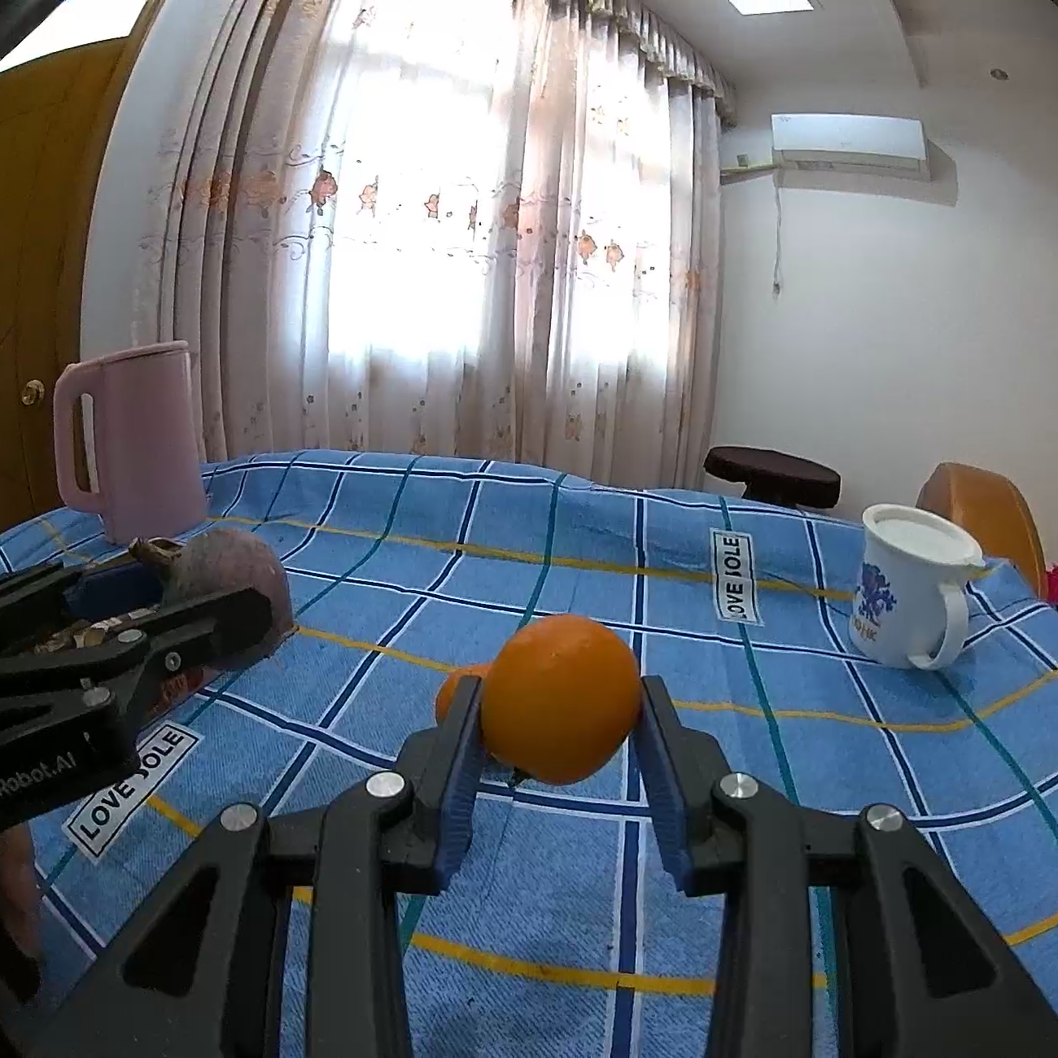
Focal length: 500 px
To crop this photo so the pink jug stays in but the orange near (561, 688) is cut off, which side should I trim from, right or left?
Right.
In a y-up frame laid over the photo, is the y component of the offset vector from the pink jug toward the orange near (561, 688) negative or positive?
Negative.
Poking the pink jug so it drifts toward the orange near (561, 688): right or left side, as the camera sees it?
Left.
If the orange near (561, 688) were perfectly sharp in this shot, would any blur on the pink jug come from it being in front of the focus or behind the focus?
Behind the focus.
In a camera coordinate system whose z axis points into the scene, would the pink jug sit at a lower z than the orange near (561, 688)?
No.
